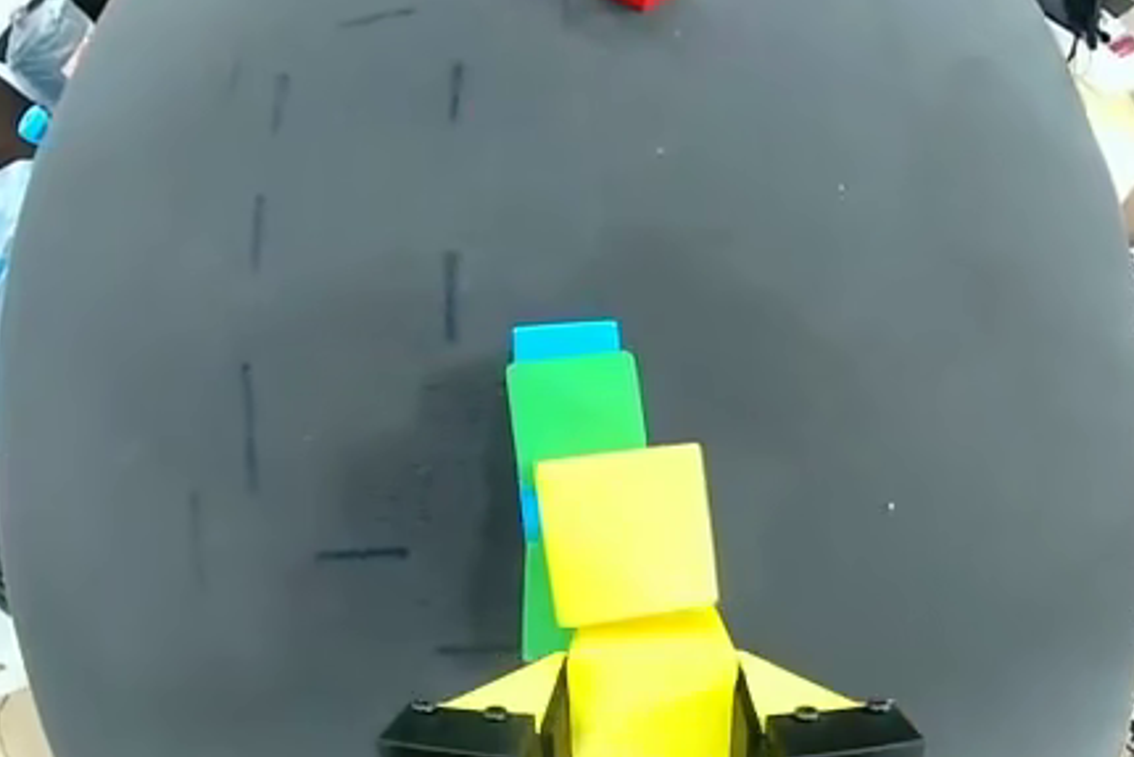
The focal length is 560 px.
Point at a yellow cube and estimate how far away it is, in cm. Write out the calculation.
Position in the image: (626, 515)
Edges: (543, 546), (708, 523)
Size in pixels = sqrt((708 - 543)^2 + (546 - 523)^2) = 167 px
Real size: about 3.0 cm
Depth = focal length * real size / size in pixels = 560 * 3.0 / 167 = 10.1 cm
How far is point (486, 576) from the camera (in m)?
0.180
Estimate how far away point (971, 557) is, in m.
0.208
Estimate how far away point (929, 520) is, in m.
0.205
